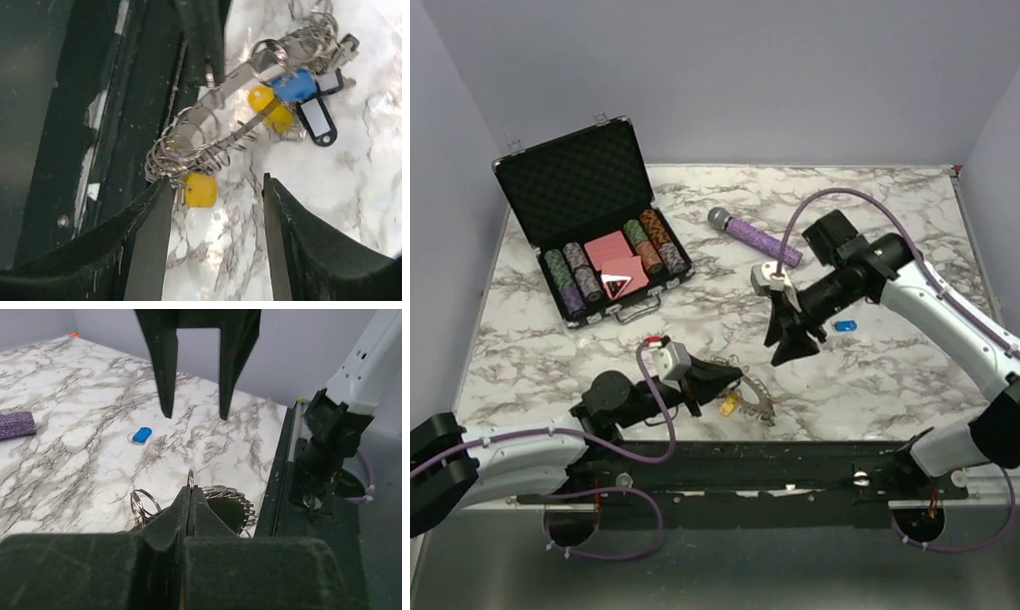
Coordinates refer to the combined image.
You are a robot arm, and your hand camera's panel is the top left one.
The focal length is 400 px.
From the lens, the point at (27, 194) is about 40.9cm away.
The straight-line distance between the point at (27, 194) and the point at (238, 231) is 21.7cm.
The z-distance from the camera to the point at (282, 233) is 10.2cm.
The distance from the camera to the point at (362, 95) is 31.9cm.
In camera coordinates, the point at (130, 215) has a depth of 11.0cm.
